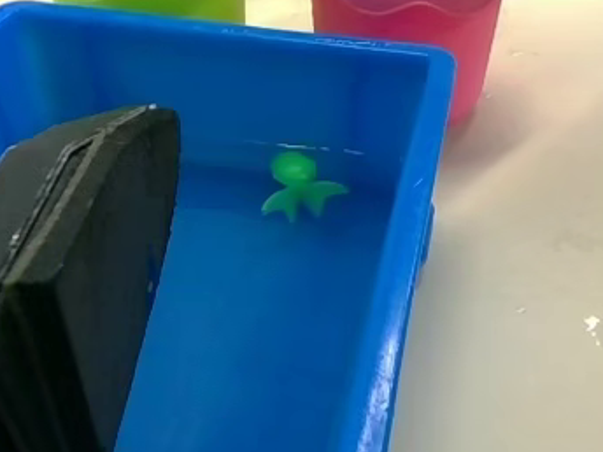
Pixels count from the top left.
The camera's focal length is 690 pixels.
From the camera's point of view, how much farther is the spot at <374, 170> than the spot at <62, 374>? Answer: ~8.8 inches
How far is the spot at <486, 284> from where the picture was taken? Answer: ~10.7 inches
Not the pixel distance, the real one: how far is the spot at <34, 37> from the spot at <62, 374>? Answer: ~10.5 inches
